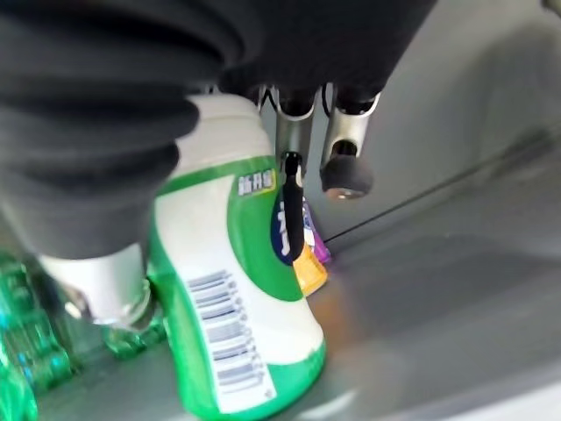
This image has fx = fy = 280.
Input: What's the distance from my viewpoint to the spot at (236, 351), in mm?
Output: The camera is 78 mm from the spot at (236, 351).
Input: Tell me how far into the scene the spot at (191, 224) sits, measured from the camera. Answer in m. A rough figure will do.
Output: The depth is 0.08 m.
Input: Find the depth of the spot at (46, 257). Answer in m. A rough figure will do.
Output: 0.06 m from the camera.
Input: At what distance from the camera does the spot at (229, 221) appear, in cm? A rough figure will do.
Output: Its depth is about 8 cm.
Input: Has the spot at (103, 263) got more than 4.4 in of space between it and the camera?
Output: no
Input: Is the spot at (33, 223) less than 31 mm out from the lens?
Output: no
